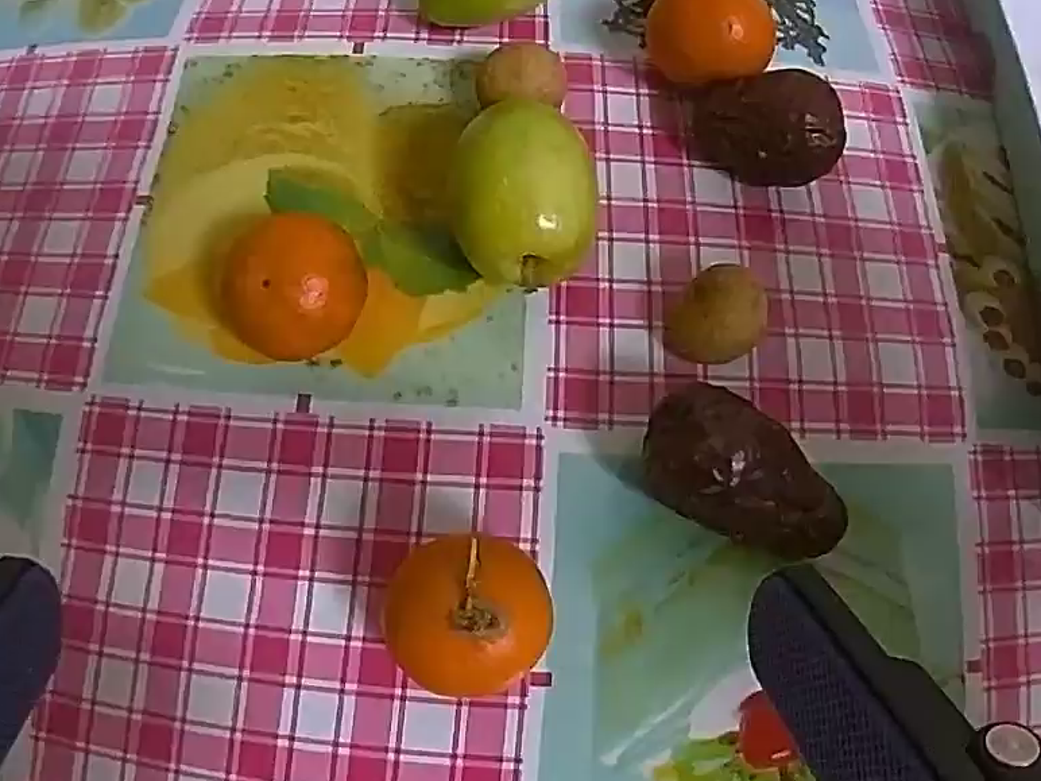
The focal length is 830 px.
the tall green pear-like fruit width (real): 3.6 centimetres
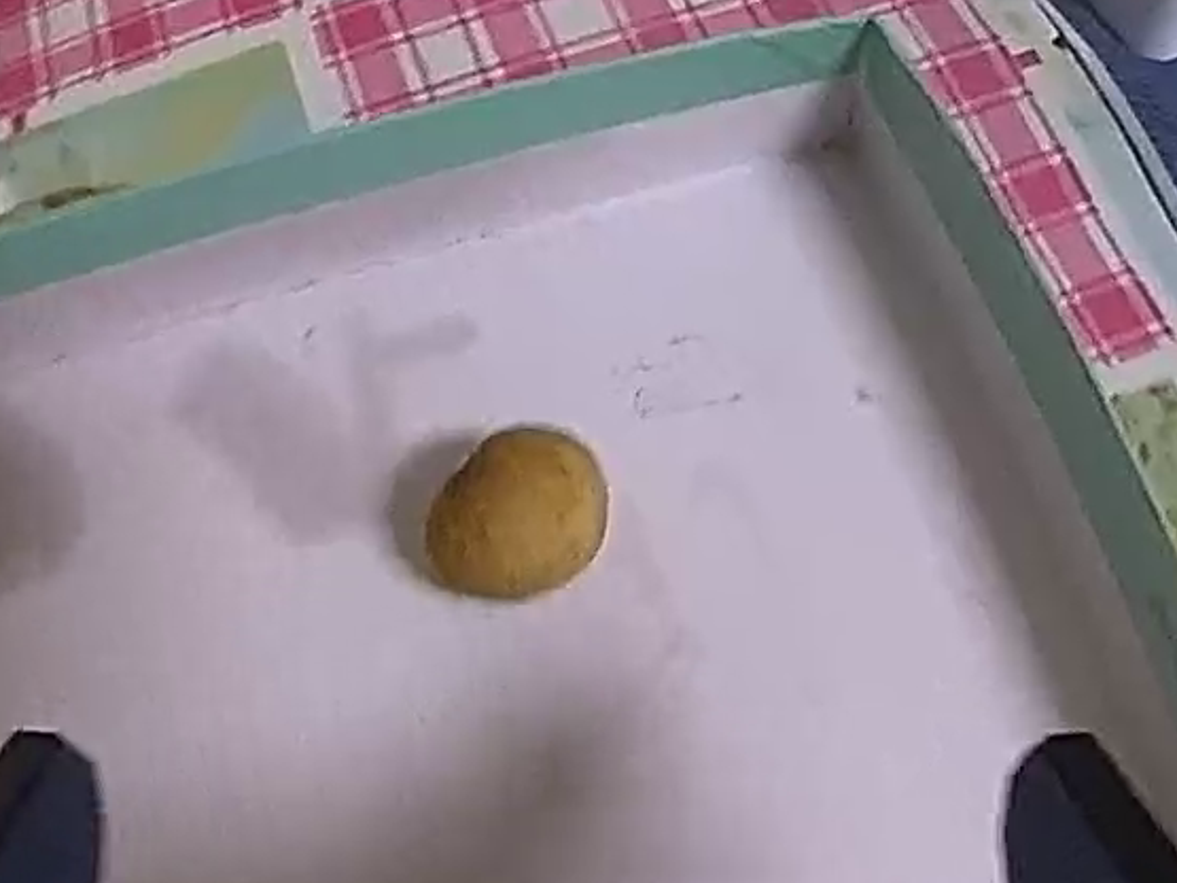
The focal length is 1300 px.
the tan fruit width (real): 2.5 centimetres
